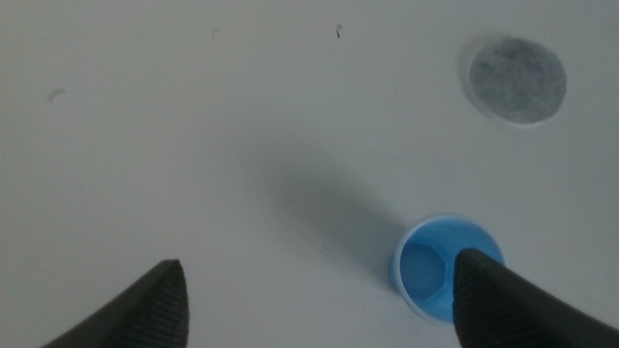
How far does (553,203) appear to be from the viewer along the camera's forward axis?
14.76 inches

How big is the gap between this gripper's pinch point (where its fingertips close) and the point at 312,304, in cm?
23.0

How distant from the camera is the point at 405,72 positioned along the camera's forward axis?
0.406 meters

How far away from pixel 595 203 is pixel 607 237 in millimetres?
30

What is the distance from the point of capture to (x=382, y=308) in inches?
13.42

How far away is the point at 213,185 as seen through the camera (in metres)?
0.364

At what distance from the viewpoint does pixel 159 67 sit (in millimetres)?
392

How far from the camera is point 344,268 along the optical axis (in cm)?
34.8

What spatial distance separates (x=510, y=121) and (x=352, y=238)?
0.179 metres

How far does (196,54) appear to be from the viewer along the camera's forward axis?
39.8 centimetres

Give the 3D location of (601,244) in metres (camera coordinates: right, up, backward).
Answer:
(0.243, -0.058, -0.365)

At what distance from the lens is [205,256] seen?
0.346 meters

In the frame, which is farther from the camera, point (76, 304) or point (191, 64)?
point (191, 64)

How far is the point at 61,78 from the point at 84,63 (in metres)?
0.024

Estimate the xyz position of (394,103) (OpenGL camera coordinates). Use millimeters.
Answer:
(77, 63, -394)

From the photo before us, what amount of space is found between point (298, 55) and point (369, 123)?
91 millimetres

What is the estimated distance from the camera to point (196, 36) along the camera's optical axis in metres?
0.403

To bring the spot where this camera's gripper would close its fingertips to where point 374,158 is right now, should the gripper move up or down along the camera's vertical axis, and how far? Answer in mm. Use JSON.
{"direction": "up", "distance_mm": 45}

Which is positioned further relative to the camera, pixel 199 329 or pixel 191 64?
pixel 191 64

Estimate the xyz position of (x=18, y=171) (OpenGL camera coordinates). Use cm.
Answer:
(-23.7, 0.2, -35.9)

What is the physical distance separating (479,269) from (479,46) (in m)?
0.374

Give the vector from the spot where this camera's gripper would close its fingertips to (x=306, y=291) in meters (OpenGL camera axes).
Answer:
(-0.006, -0.060, -0.222)

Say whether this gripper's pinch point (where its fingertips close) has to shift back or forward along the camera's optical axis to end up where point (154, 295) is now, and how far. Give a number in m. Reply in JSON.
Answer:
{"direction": "back", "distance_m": 0.021}

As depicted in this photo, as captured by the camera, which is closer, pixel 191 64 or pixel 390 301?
pixel 390 301

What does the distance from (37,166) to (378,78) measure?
0.986 feet
